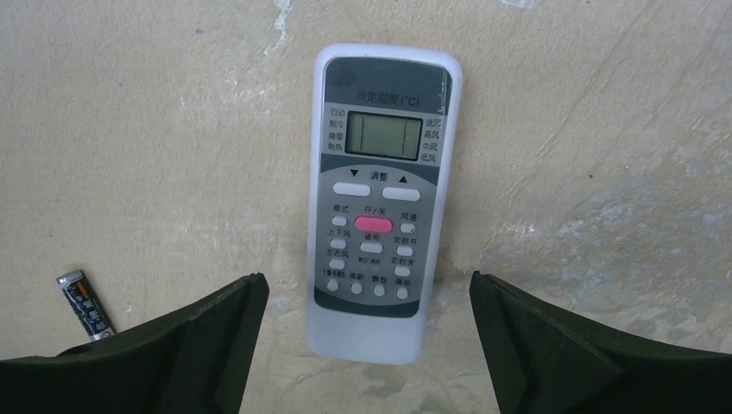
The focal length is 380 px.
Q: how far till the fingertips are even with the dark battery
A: 1.5 cm.
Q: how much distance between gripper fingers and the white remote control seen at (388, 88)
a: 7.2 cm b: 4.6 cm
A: a: 7.2 cm
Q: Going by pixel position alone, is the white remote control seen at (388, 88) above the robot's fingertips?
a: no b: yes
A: b: yes
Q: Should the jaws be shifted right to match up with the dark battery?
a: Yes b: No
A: b: No
